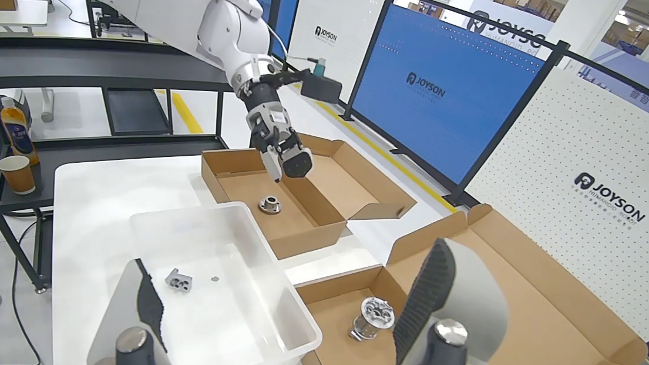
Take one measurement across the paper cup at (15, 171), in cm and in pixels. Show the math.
Physical size ≈ 11.2 cm
Endpoints: (11, 156), (21, 194)
Size in the image = √((21 − 11)² + (194 − 156)²) = 39 px
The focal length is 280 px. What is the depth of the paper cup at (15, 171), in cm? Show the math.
Distance from the camera = focal length × physical size ÷ size in the image = 280 × 11.2 ÷ 39 = 80.4 cm
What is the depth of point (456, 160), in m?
1.980
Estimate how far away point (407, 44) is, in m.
2.116
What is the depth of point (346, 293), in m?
0.534
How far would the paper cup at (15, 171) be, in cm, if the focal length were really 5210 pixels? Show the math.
Distance from the camera = focal length × physical size ÷ size in the image = 5210 × 11.2 ÷ 39 = 1496.2 cm
